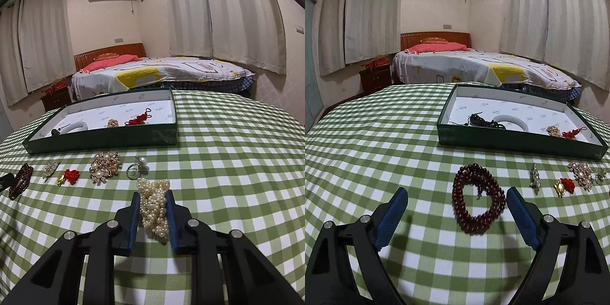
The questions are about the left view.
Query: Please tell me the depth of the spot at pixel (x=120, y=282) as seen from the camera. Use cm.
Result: 7.5 cm
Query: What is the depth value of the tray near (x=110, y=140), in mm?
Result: 211 mm
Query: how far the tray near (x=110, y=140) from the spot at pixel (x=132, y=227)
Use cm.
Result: 16.0 cm
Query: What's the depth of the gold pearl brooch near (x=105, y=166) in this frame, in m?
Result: 0.178 m
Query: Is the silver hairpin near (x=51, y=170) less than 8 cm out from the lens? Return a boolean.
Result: False
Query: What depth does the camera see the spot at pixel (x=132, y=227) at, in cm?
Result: 7.2 cm
